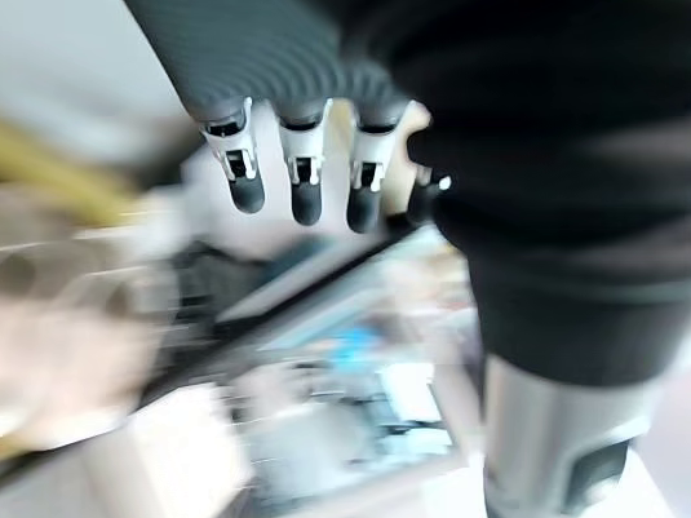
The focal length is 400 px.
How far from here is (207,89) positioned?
4.16 inches

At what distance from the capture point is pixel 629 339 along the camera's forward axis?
0.058 meters

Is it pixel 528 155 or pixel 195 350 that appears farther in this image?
pixel 195 350

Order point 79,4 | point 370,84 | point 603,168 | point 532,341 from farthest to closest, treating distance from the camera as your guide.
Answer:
point 79,4
point 370,84
point 532,341
point 603,168

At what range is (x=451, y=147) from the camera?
0.203ft

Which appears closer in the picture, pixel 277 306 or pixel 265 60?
pixel 265 60

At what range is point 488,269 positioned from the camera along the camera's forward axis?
67 mm

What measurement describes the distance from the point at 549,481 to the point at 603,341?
7.0cm

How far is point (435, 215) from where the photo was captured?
76 millimetres

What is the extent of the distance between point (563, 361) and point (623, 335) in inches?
0.42

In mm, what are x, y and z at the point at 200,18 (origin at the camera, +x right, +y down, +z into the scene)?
(-26, -43, 76)

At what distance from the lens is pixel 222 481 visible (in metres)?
0.871

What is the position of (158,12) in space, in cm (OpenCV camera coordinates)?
(-3.3, -4.3, 7.6)

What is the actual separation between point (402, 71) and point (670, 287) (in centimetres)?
4.9

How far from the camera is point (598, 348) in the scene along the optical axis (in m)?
0.061

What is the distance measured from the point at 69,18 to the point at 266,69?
326mm

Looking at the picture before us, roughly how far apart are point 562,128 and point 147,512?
970 millimetres

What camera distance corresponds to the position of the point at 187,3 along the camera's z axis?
73 millimetres

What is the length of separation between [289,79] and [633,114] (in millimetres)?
71

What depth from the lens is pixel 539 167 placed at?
0.170 ft

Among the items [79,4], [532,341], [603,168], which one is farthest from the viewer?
[79,4]

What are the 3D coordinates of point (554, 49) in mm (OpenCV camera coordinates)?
(23, -23, 46)

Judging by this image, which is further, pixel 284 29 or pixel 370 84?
pixel 370 84
